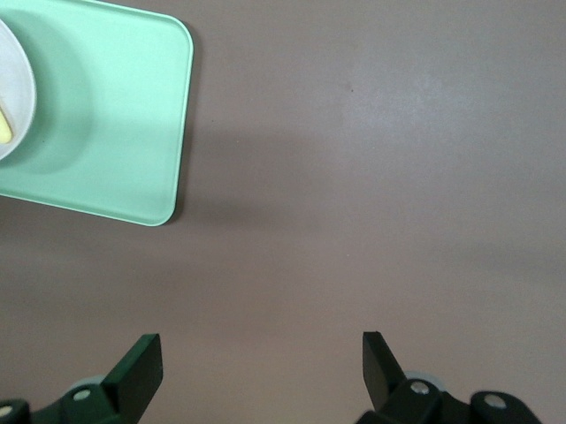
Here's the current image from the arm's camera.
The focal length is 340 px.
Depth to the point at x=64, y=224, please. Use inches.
19.3 inches

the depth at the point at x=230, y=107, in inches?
17.1 inches

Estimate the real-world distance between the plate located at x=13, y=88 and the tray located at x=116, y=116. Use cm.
13.6 centimetres

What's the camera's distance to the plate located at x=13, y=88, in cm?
43.9 centimetres

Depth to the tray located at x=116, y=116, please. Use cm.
44.3 centimetres

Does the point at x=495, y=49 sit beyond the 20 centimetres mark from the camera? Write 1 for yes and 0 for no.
1

